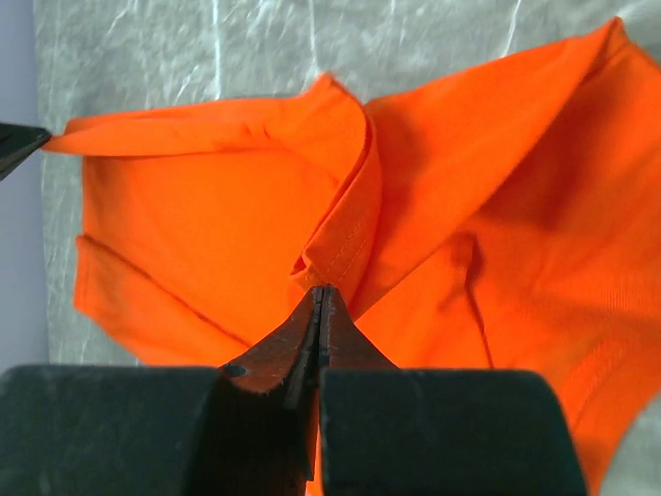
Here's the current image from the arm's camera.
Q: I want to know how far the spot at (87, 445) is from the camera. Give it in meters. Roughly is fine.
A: Close to 0.03 m.
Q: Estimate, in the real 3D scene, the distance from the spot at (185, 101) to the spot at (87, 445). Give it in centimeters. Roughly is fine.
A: Estimated: 40 cm.
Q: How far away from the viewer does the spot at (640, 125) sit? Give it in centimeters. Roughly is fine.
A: 17 cm, roughly.
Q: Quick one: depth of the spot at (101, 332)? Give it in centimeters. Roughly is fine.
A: It's about 54 cm away.
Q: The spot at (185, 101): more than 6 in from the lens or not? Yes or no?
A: Yes.
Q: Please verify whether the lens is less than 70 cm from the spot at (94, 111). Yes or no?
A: Yes.
